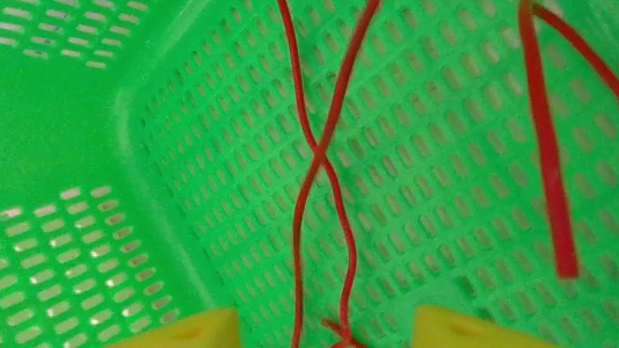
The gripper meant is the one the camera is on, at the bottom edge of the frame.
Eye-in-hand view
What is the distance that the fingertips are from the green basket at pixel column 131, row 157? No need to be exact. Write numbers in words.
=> Fifteen centimetres
